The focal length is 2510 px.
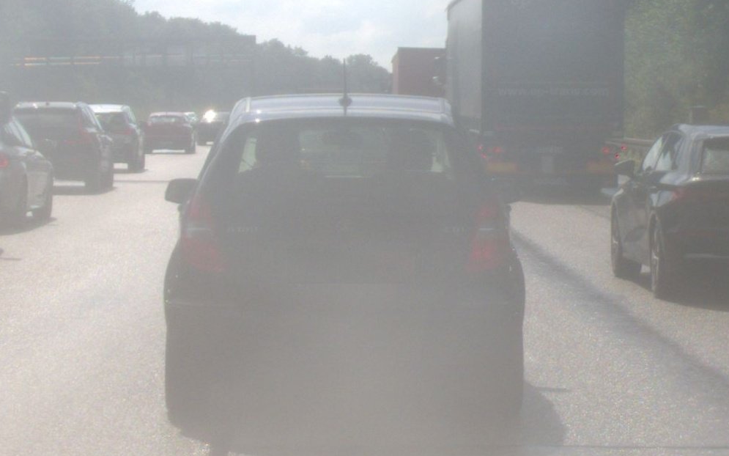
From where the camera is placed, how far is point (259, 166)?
38.2 ft

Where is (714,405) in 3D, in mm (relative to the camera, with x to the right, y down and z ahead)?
(1819, 916, 13059)

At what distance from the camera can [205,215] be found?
1179cm

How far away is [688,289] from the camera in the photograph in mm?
19799

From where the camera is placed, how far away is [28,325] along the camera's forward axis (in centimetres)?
1751

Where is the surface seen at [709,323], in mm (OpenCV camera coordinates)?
(2501, 689, 18219)

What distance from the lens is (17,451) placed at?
37.1 ft

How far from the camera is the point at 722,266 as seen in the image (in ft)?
63.7

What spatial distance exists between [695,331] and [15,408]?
20.1 feet

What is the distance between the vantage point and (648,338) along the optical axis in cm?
1663

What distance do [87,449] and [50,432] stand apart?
1.44 ft

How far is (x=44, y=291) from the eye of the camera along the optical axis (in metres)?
20.6

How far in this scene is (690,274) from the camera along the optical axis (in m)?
19.6

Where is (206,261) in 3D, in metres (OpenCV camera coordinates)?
(-0.73, 0.15, 11.71)
